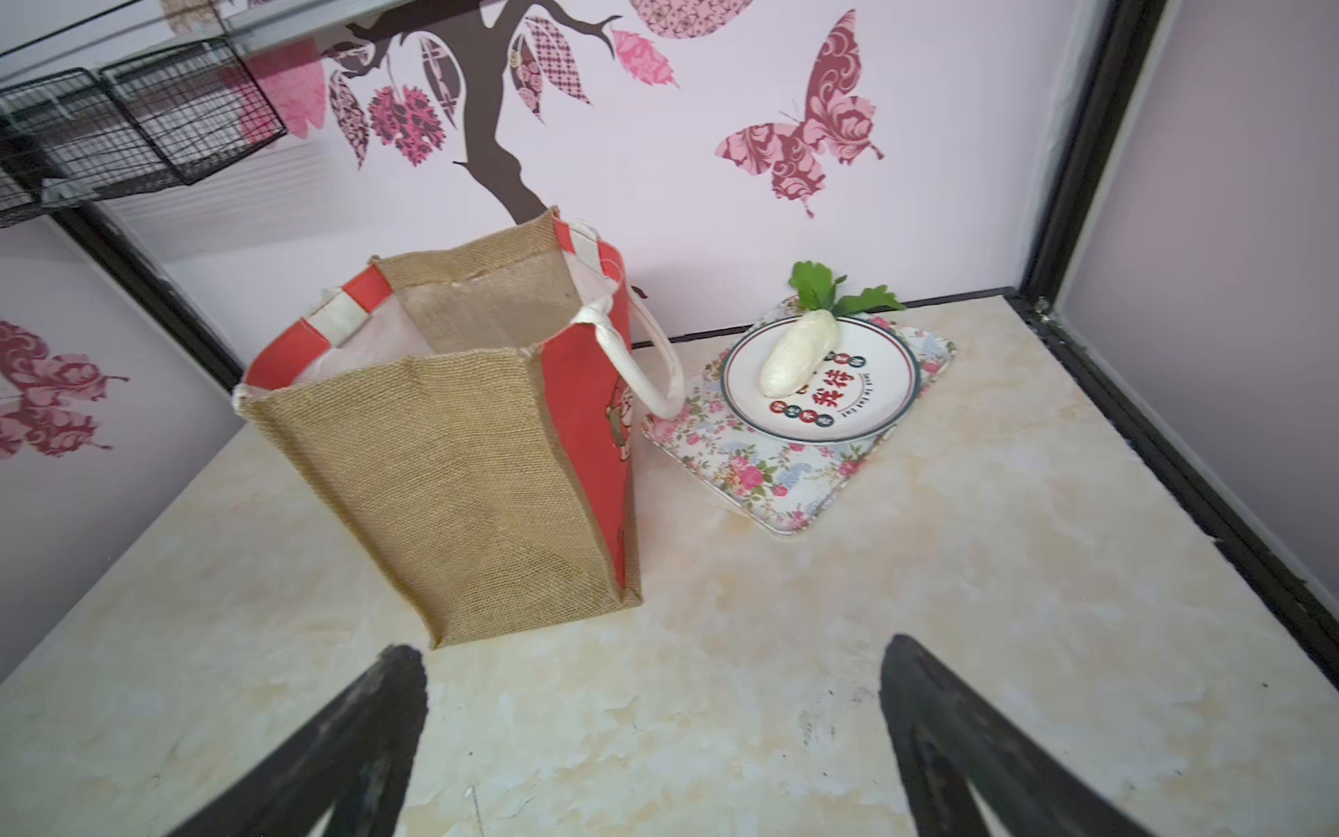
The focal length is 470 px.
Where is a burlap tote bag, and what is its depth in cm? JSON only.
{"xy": [439, 396], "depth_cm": 28.5}
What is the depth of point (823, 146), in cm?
54.7
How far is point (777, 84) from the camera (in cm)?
51.5
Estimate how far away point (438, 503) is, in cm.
33.3
